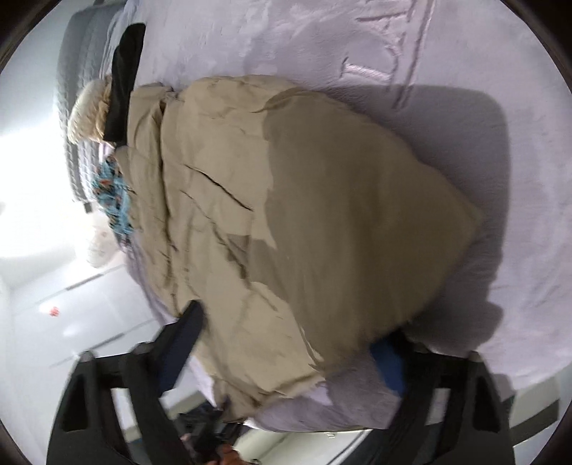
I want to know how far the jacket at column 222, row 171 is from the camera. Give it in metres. Estimated at 0.16 m.
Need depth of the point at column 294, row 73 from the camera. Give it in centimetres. Approximately 10 cm.
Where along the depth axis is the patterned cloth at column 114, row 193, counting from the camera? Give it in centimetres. It's 73 cm away.
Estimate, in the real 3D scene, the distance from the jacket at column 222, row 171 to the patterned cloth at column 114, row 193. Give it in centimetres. They're about 90 cm apart.
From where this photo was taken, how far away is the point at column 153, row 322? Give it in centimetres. The depth is 159 cm.
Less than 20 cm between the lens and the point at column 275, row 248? Yes
